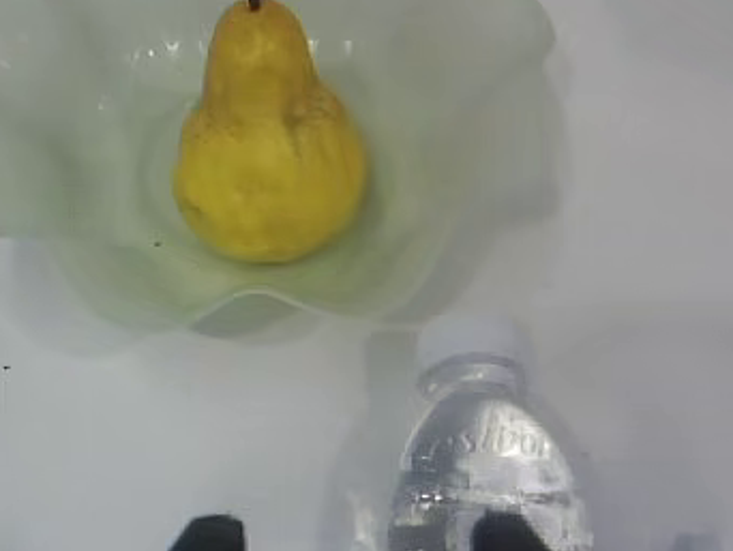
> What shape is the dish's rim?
Wavy, with rounded scallops
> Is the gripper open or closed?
The gripper is open.
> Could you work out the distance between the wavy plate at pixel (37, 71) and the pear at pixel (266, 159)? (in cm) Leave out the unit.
11.4
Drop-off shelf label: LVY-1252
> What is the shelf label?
LVY-1252
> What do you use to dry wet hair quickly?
A hair dryer
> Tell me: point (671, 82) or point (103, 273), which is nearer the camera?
point (103, 273)
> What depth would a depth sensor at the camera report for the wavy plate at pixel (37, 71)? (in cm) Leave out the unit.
39.7
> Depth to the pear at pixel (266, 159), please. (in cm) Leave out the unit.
34.1
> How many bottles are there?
There is one bottle.
